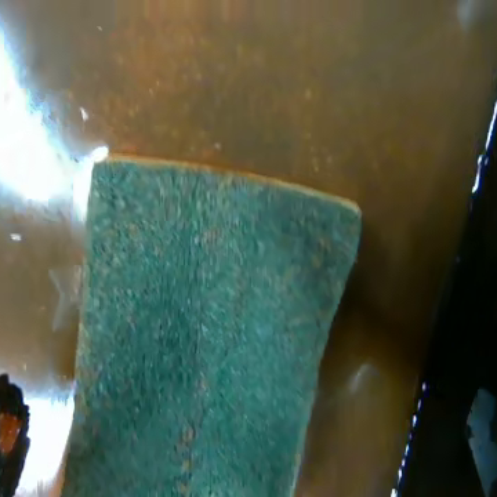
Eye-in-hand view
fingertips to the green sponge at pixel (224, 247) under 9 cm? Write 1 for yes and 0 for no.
1
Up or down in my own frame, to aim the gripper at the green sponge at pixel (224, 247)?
up
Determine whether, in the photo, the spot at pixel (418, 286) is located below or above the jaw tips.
above
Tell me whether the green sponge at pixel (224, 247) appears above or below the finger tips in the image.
above
